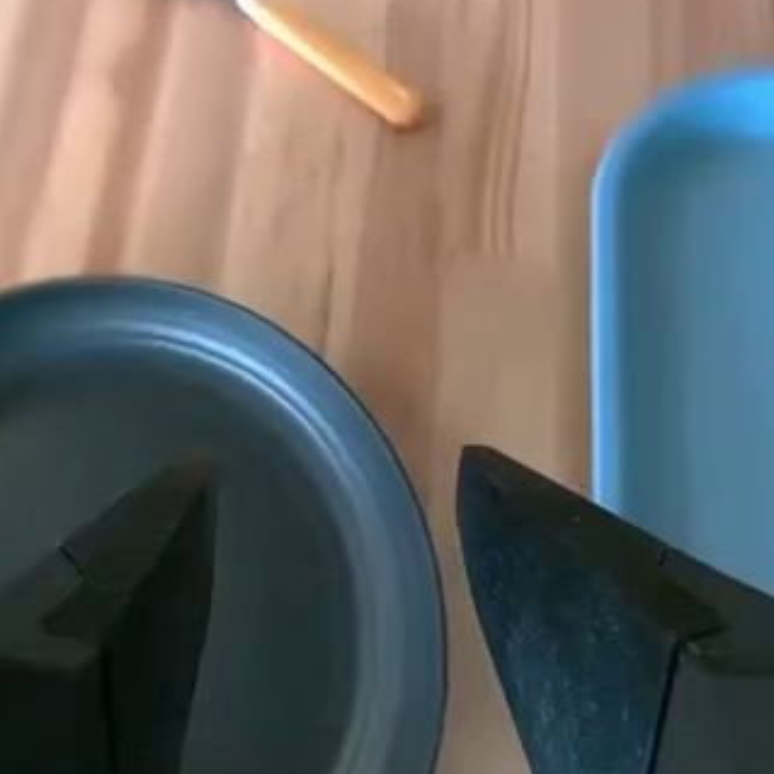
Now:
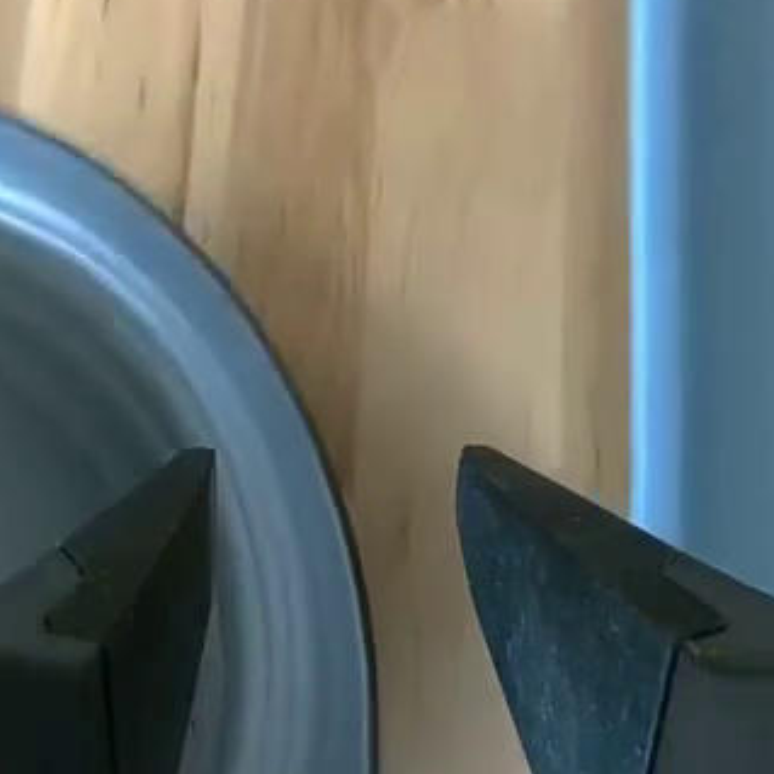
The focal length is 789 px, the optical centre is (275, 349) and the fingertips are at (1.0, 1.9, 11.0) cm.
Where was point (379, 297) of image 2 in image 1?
[445, 424]
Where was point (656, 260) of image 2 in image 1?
[607, 412]
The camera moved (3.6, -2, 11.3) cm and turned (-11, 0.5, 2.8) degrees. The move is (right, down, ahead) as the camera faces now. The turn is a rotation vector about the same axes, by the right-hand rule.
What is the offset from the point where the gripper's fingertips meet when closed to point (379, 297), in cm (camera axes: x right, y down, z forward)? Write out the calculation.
Same point in image 1: (445, 424)
Lens distortion: small
With the camera's turn undone = (445, 424) rotated by (11, -0.5, -2.8) degrees = (438, 264)
Disparity in x = 438 − 379 = 59 px
Pixels from centre = 438 − 275 = 163 px
Depth = (focal length × move right − pixels from centre × move ahead) / disparity = (789 × 3.6 − 163 × 11.3) / 59 = (2840.4 − 1841.9) / 59 = 998.5 / 59 = 16.9 cm
Right of the camera = (x − centre x) × depth / focal length = (379 − 275) × 16.9 / 789 = 2.2 cm
Down from the camera = (y − centre y) × depth / focal length = (297 − 349) × 16.9 / 789 = -1.1 cm
From the fingertips = (right, down, depth) − fingertips = (2.2, -1.1, 16.9) − (1.0, 1.9, 11.0) = (1.2, -3.0, 5.9) cm
If I closed now, would that point be between the fingertips? no
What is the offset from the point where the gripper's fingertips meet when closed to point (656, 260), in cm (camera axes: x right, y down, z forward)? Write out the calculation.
Same point in image 1: (607, 412)
Lens distortion: small
With the camera's turn undone = (607, 412) rotated by (11, -0.5, -2.8) degrees = (600, 244)
Disparity in x = 600 − 656 = -56 px
Pixels from centre = 600 − 275 = 325 px
Depth = (focal length × move right − pixels from centre × move ahead) / disparity = (789 × 3.6 − 325 × 11.3) / (-56) = (2840.4 − 3672.5) / (-56) = -832.1 / (-56) = 14.9 cm
Right of the camera = (x − centre x) × depth / focal length = (656 − 275) × 14.9 / 789 = 7.2 cm
Down from the camera = (y − centre y) × depth / focal length = (260 − 349) × 14.9 / 789 = -1.7 cm
From the fingertips = (right, down, depth) − fingertips = (7.2, -1.7, 14.9) − (1.0, 1.9, 11.0) = (6.2, -3.6, 3.9) cm
If I closed now, would that point be between the fingertips? no
